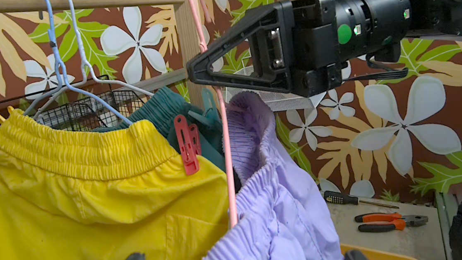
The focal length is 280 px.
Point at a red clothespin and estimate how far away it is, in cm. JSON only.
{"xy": [186, 132], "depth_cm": 26.3}
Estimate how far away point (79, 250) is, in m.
0.33
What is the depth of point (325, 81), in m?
0.20
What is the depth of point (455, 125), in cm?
69.3
